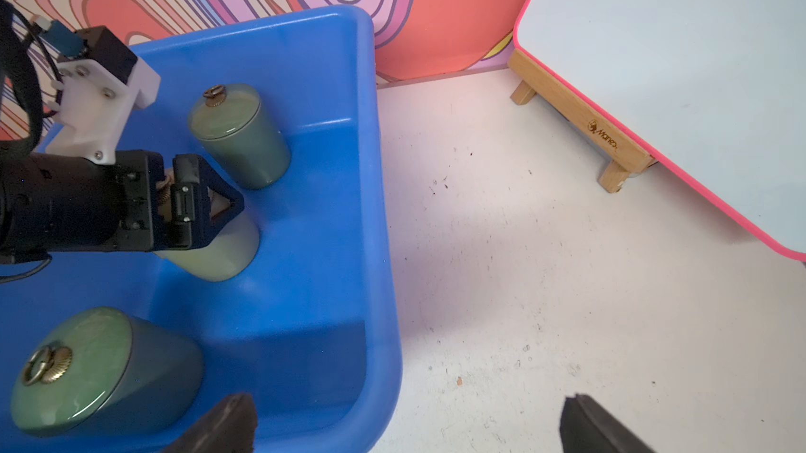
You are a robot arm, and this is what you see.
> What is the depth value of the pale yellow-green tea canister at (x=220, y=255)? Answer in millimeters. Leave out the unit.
319
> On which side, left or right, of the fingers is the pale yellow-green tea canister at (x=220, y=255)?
left
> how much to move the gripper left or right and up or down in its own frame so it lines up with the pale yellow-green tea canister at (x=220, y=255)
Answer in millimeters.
195 left, 74 down
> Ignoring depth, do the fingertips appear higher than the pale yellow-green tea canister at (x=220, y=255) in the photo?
no
